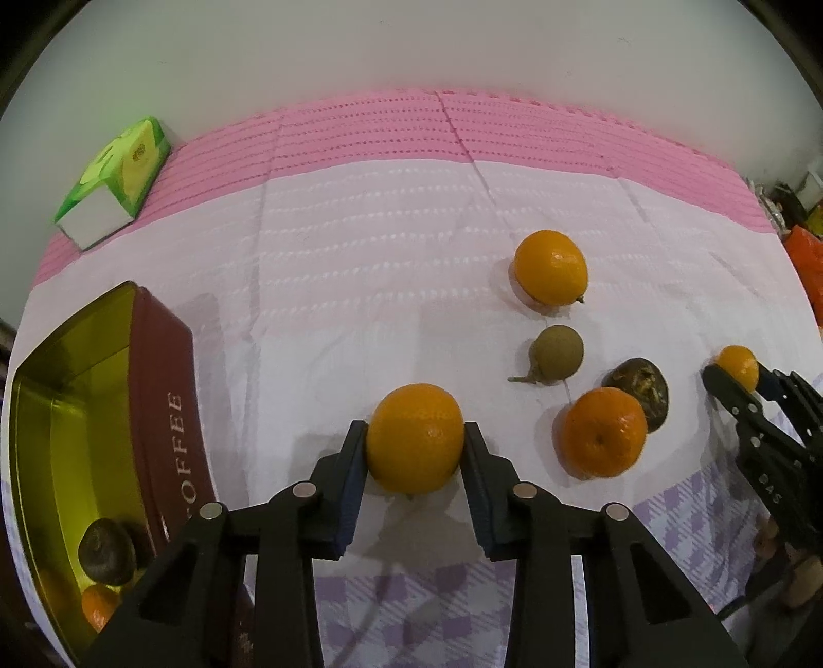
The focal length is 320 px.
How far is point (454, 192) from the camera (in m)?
0.189
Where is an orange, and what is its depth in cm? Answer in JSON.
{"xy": [415, 430], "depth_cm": 9.7}
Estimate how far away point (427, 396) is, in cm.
10.3
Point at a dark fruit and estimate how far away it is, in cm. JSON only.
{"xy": [636, 376], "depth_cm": 12.3}
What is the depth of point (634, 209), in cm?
19.9
